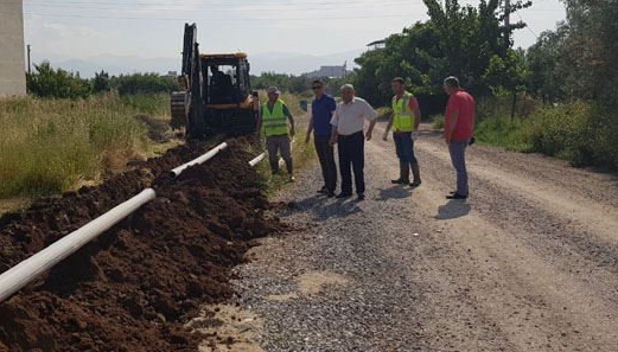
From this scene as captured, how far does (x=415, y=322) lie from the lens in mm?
6505

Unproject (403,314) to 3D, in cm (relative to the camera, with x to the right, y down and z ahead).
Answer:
(79, 116, 674)

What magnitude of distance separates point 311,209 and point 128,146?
27.9 feet

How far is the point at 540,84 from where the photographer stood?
41.3m

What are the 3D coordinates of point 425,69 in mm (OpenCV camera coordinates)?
(7174, -6587, 50118)

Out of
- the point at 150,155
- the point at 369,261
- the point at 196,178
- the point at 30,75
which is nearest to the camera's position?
the point at 369,261

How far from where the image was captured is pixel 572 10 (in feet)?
106

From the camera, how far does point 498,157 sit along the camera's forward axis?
21.6 metres

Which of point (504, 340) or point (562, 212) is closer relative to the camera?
point (504, 340)

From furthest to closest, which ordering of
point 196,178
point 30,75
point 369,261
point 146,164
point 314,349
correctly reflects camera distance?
point 30,75
point 146,164
point 196,178
point 369,261
point 314,349

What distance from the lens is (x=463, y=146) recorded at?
42.8ft

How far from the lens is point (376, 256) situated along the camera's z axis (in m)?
8.96

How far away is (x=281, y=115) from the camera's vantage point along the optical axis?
14.9m

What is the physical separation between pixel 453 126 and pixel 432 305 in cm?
623

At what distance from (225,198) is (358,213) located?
206 centimetres

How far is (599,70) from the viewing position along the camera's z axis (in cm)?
2259

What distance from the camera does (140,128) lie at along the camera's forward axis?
24450 mm

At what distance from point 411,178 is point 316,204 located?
3678mm

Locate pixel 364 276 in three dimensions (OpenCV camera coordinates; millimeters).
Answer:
(558, 1009, 8097)

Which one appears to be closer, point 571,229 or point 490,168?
point 571,229

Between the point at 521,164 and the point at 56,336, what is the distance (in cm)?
1592

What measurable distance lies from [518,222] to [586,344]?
5.09 m
